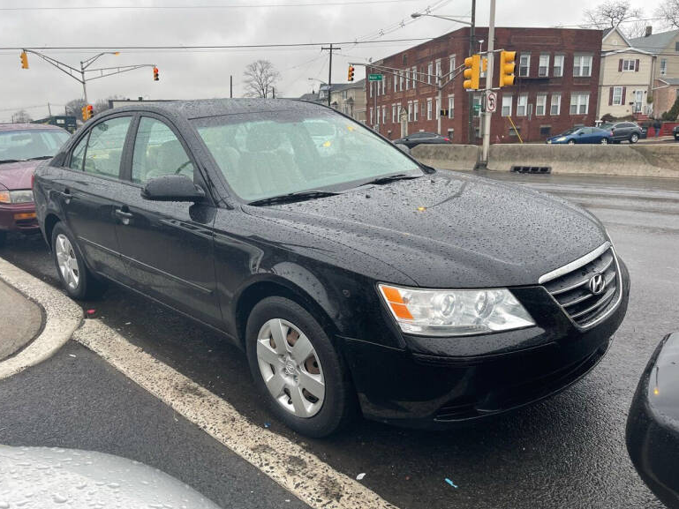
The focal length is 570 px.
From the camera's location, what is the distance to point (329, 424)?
273 centimetres

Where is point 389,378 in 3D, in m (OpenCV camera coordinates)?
(0.21, 0.53, 2.43)

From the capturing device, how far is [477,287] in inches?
92.4

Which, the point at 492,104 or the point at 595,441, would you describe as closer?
the point at 595,441

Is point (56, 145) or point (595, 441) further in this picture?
point (56, 145)

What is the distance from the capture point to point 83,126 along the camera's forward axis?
4954 millimetres

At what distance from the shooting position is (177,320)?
4571mm

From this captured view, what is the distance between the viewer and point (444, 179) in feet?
12.7

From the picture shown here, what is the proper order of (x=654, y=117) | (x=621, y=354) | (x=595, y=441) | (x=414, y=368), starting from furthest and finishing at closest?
1. (x=654, y=117)
2. (x=621, y=354)
3. (x=595, y=441)
4. (x=414, y=368)

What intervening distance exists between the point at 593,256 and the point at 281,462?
1788 mm

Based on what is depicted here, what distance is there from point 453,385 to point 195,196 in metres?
1.78

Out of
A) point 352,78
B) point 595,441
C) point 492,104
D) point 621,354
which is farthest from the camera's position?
point 352,78

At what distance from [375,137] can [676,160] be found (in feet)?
44.9

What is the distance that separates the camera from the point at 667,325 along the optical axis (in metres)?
4.20

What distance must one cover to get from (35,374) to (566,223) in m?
3.35

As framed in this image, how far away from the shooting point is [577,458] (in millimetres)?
2676

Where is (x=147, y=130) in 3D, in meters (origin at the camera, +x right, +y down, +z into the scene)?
(-1.33, -0.86, 3.94)

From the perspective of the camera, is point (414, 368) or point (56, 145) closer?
point (414, 368)

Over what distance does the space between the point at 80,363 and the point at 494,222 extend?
9.26ft

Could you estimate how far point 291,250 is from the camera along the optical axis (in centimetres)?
273

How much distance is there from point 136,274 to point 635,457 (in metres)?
3.23

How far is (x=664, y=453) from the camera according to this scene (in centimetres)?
174

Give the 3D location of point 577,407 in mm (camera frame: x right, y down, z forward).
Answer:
(1281, 829, 3103)
